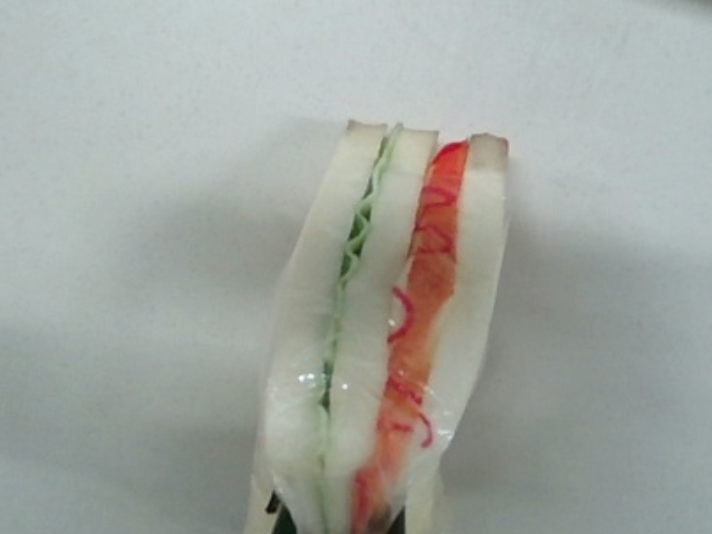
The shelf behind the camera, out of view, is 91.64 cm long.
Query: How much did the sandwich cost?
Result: I can't tell the sandwich's price from the photo.
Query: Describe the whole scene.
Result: A wrapped sandwich with pale bread stands out against a plain, light grey surface. It has a green, wavy-edged layer on one side and an orange-red layer with thin pinkish-red strands on the other. Small dark parts, likely the gripper's, show at the bottom edge.
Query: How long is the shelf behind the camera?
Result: The shelf behind the camera is 91.64 cm long.
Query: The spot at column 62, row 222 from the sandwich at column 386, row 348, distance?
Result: About 12.5 centimetres
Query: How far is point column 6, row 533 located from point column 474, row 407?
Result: About 17.8 centimetres
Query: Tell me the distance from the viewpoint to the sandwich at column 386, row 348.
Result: About 15.7 centimetres
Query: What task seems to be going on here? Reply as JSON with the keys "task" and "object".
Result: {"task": "grasping or holding an item", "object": "sandwich"}
